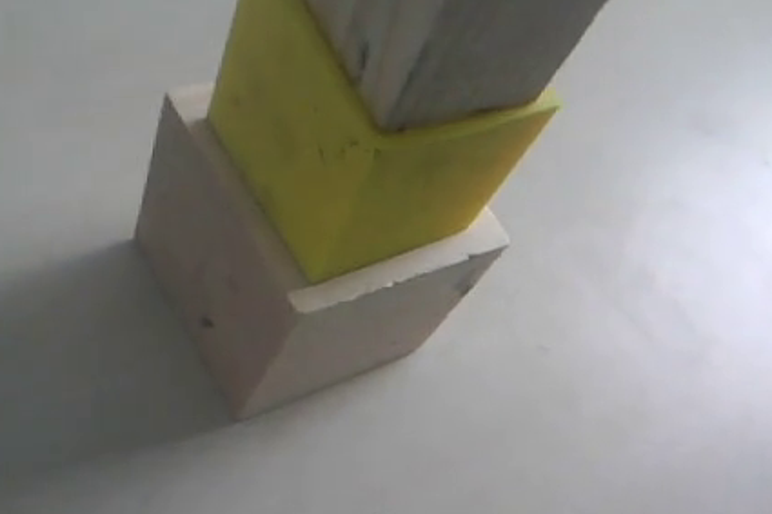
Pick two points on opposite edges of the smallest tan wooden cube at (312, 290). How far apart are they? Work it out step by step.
True size ≈ 10.6 cm
Opposite edges: (140, 214), (424, 340)
Apparent size = √((424 - 140)² + (340 - 214)²) = 311 px
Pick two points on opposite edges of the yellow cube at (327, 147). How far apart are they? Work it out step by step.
True size ≈ 8.1 cm
Opposite edges: (211, 102), (482, 207)
Apparent size = √((482 - 211)² + (207 - 102)²) = 291 px
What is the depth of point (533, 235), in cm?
40.9
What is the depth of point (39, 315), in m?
0.293
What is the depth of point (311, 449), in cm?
31.7
